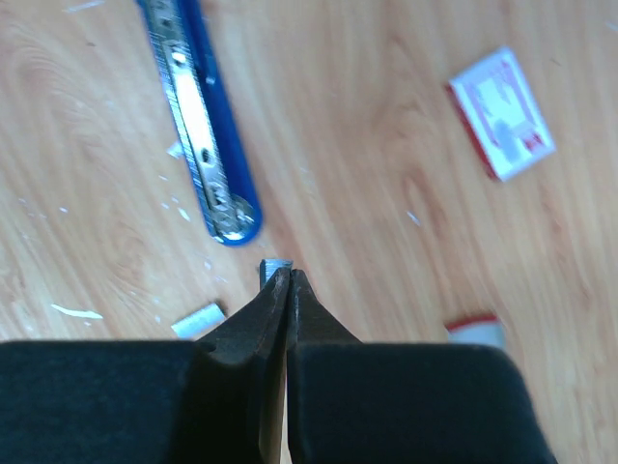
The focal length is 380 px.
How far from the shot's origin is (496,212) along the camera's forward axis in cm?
25.3

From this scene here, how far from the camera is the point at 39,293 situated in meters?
0.258

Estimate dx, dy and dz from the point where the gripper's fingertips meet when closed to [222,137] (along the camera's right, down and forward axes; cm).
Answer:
(-4.3, -7.4, 7.4)

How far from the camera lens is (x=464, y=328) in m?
0.269

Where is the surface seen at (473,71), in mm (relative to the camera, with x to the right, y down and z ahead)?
(100, -94, 222)

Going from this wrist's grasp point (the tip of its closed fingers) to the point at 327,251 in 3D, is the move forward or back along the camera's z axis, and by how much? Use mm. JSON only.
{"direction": "forward", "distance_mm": 108}

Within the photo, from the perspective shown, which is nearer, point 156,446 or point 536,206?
point 156,446

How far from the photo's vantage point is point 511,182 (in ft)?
0.814

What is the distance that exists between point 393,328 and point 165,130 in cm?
20.6

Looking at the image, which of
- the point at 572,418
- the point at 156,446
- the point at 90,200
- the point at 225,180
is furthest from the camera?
the point at 572,418

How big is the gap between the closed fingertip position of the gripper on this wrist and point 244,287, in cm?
12.0

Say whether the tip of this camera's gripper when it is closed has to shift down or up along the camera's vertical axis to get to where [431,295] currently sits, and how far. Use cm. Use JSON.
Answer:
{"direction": "down", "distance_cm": 2.7}

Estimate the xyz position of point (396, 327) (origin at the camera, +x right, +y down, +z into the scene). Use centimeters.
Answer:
(6.6, 7.1, 27.3)

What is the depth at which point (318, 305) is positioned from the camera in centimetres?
10.4

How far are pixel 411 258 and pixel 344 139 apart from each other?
0.094 meters

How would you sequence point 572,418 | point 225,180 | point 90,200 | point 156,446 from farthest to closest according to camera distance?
1. point 572,418
2. point 90,200
3. point 225,180
4. point 156,446

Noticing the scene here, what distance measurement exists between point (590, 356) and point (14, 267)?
1.389ft

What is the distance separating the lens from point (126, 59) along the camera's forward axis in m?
0.223

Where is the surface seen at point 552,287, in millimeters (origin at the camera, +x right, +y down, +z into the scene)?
(178, 42, 269)

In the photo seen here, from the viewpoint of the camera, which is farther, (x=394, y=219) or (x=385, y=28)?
(x=394, y=219)

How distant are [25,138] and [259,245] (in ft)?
0.527

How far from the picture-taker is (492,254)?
0.856 feet

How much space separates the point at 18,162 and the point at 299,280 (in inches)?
8.61

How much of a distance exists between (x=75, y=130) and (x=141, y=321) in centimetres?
13.4

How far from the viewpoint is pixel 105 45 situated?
22.1 centimetres

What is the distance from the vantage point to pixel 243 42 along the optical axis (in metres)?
0.223

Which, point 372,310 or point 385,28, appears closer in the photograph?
point 385,28
